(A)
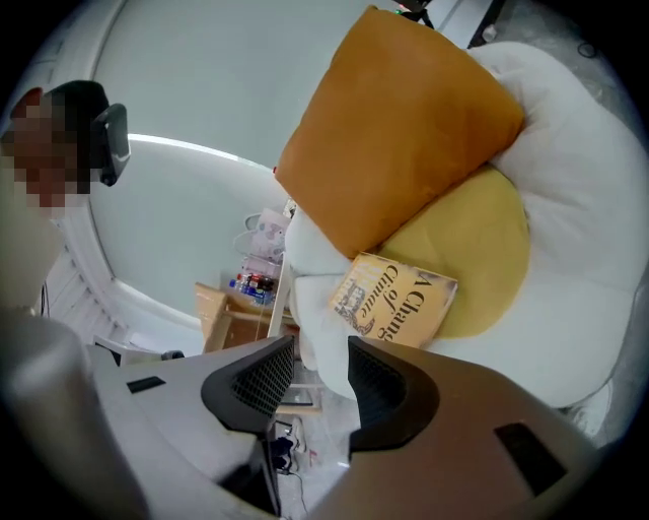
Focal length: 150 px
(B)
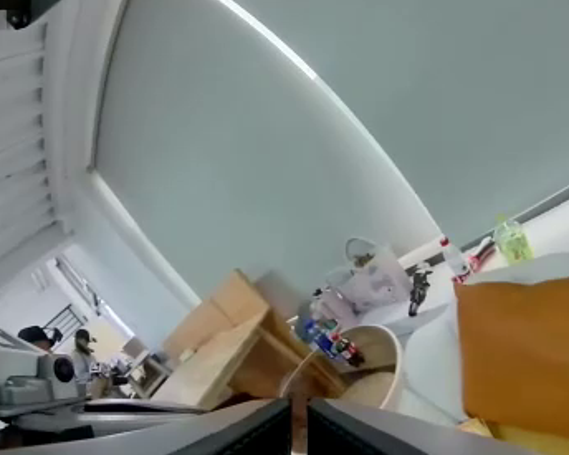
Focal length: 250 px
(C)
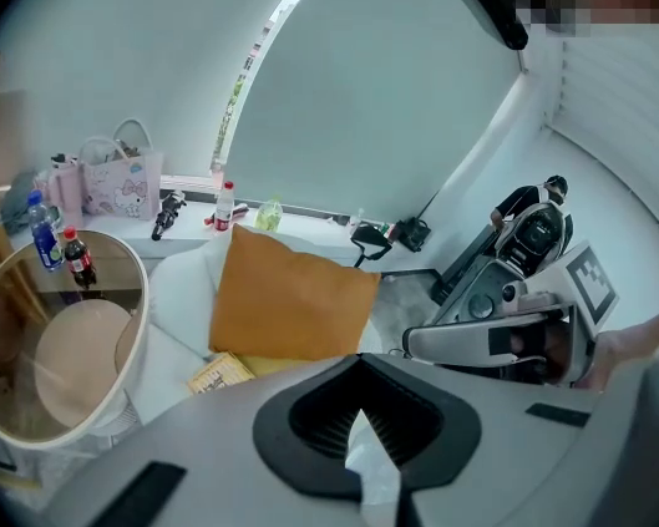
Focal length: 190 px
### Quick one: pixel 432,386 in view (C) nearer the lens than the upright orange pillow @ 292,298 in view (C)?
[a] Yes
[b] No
a

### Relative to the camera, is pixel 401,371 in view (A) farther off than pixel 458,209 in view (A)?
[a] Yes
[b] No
b

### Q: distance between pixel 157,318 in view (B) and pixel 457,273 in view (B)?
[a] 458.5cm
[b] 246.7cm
b

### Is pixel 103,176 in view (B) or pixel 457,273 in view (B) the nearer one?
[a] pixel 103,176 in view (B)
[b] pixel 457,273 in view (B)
b

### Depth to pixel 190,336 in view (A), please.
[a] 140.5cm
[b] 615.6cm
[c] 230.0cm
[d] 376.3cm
a

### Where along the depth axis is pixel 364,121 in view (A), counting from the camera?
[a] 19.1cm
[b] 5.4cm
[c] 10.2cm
a

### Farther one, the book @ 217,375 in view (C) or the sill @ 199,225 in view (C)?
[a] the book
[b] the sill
b

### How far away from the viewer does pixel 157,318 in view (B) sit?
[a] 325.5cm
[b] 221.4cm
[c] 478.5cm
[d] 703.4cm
b

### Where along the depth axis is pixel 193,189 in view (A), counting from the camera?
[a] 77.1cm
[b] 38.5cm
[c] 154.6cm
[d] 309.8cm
a

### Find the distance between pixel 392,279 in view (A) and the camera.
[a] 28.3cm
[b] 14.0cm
a

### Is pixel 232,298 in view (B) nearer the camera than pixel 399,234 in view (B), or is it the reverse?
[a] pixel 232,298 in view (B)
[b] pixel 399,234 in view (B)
b

